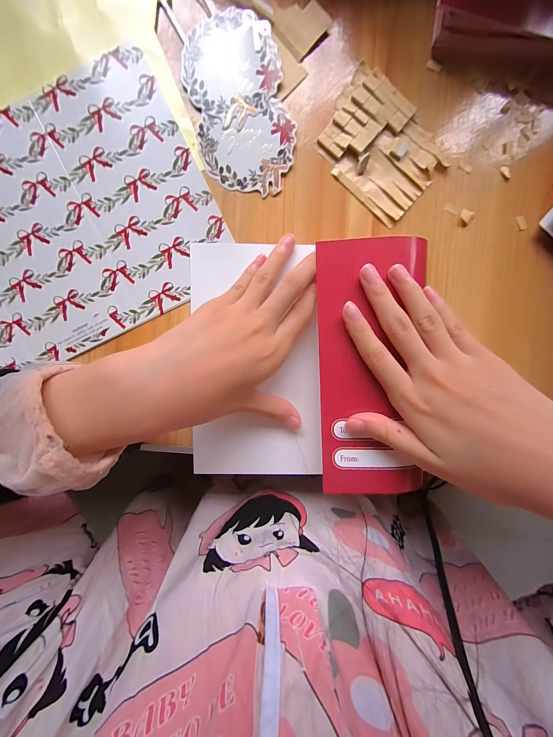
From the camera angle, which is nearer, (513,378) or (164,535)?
(513,378)

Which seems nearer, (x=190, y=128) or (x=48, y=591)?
(x=48, y=591)

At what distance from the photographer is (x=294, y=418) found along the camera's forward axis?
0.652 ft

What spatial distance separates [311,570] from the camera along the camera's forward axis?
6.51 inches

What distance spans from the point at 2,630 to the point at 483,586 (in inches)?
12.46

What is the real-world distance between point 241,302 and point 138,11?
214 millimetres

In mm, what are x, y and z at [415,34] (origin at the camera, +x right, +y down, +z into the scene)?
(97, -234, 190)

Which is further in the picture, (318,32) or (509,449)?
(318,32)

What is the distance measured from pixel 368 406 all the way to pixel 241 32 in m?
0.270

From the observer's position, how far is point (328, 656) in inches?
5.03

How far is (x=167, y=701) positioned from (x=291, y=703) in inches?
2.24

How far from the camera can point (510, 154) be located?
0.197 meters

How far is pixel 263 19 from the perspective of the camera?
0.184 metres

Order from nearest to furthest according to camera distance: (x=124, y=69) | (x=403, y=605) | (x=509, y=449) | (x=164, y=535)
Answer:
(x=509, y=449), (x=403, y=605), (x=124, y=69), (x=164, y=535)

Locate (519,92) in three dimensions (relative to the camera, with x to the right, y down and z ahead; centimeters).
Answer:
(17.4, -19.8, 19.4)

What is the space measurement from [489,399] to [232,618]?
6.98 inches

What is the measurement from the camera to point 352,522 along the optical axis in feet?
0.704

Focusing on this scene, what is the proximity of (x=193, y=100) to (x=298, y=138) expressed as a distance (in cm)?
7.8

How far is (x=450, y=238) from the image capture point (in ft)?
0.659

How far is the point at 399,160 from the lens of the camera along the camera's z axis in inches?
7.72

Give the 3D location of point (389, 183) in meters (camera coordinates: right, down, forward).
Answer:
(0.082, -0.135, 0.197)

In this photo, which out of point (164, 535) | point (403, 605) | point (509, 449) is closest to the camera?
point (509, 449)

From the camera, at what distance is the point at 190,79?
189 mm
